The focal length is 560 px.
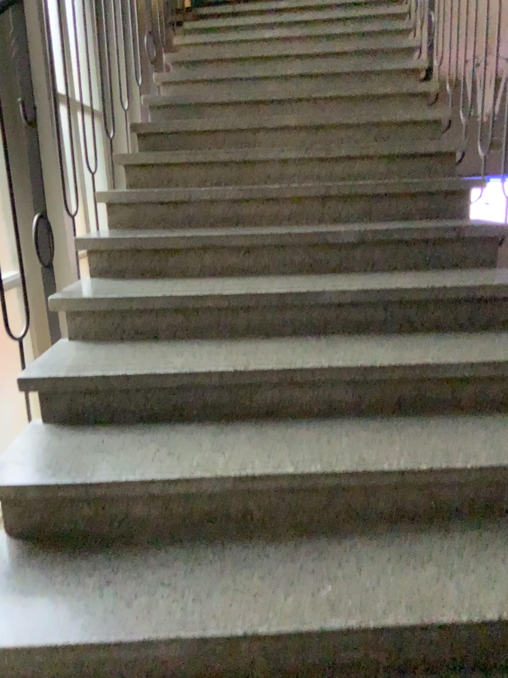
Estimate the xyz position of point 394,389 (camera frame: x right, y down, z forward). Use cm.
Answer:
(40, 16, 159)

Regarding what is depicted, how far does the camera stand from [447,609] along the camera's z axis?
43.5 inches

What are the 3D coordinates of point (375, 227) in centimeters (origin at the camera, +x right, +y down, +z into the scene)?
(47, -39, 212)

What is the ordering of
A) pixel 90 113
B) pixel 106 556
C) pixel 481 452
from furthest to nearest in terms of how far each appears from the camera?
pixel 90 113 → pixel 481 452 → pixel 106 556

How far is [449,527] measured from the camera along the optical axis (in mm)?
1371

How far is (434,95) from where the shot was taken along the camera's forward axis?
3061mm

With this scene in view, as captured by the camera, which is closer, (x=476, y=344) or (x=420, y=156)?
(x=476, y=344)

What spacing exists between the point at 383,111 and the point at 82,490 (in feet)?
8.33

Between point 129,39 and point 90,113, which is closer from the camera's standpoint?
point 90,113

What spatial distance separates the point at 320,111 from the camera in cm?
304

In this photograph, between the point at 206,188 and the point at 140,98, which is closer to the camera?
the point at 206,188

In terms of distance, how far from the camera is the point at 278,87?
10.8 feet

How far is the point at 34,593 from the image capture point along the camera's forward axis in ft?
3.88

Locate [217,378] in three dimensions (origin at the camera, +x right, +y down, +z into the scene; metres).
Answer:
(-0.10, 0.13, 1.58)

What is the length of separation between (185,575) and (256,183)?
1740 mm

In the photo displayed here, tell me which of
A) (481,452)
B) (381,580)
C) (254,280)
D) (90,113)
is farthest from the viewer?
(90,113)

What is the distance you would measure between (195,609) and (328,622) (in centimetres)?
26

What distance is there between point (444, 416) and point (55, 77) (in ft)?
6.98

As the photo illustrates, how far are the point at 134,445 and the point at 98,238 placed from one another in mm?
994

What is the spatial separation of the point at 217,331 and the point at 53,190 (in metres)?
0.85

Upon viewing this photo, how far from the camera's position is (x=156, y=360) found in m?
1.68

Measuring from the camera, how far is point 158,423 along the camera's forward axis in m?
1.63

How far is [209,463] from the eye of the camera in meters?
1.38
